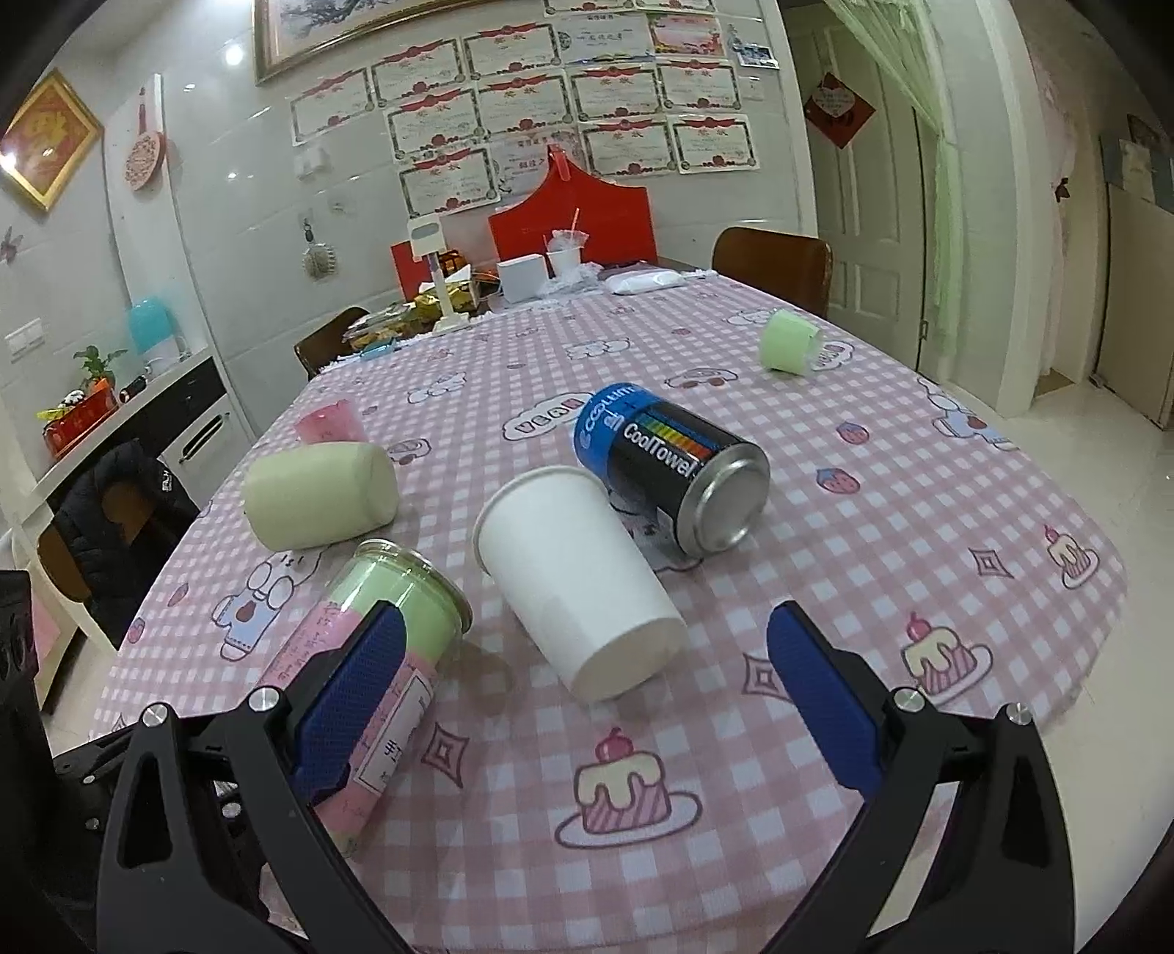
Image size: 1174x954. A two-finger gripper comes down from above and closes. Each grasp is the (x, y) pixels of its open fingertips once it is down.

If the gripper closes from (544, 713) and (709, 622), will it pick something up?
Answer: No

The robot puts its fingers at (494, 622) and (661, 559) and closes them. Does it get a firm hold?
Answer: Yes

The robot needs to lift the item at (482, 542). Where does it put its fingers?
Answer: [[495, 625], [658, 547]]

